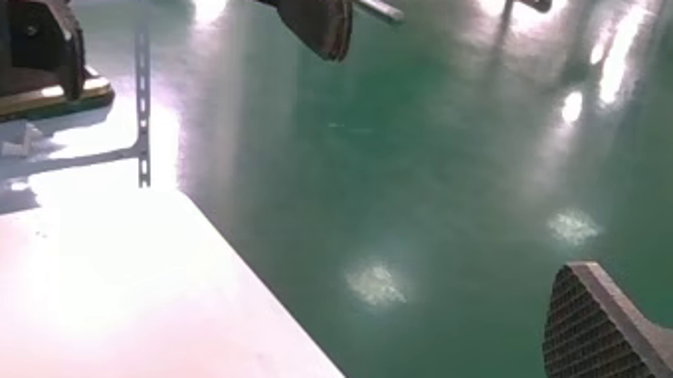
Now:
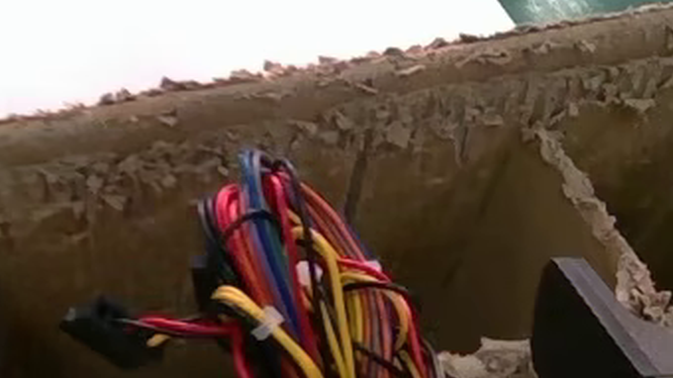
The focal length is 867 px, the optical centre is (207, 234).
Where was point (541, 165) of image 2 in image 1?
out of view
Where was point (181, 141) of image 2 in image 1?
out of view
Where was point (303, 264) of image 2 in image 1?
out of view
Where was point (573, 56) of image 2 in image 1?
out of view
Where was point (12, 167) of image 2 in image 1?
out of view
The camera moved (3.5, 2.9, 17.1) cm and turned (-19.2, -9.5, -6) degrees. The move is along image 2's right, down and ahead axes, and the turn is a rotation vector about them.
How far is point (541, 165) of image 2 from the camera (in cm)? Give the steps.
In image 1: out of view, so can't triangulate
Depth by eye ~ 26.6 cm
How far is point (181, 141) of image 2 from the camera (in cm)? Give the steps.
In image 1: out of view, so can't triangulate
Depth by eye ~ 24.7 cm
